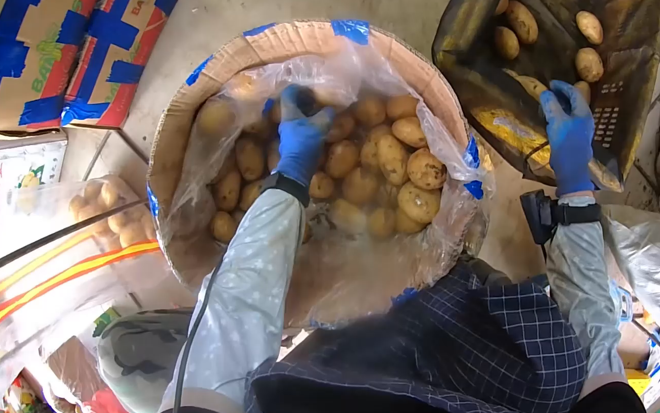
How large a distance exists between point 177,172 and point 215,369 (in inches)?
13.27

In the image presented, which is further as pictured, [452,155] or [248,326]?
[452,155]

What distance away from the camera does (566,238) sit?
0.30m

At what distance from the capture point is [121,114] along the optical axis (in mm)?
610

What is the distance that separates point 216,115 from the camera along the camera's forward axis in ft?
1.55

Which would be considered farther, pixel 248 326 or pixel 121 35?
pixel 121 35

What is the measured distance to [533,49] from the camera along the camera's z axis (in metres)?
0.52

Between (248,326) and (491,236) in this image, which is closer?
(248,326)

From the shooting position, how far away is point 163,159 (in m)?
0.43

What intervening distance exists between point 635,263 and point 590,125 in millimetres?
474

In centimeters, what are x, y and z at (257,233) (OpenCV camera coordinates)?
(-8.4, 3.0, 36.0)

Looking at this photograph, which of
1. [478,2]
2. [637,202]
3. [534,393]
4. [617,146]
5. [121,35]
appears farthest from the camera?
[637,202]

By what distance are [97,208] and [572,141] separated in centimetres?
88.5

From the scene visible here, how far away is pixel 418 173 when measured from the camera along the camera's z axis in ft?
1.56

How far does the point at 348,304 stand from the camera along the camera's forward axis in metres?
0.43

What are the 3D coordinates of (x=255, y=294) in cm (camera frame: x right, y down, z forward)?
(-8.2, 9.4, 32.5)

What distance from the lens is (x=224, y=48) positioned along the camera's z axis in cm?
36.2

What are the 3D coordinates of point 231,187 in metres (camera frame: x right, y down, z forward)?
(-0.195, -0.036, 0.599)

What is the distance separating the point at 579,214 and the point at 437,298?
21.4cm

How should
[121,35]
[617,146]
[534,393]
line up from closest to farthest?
[534,393] → [617,146] → [121,35]

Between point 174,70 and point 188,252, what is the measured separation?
0.43m

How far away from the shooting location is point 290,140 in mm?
441

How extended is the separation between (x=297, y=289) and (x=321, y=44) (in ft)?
1.26
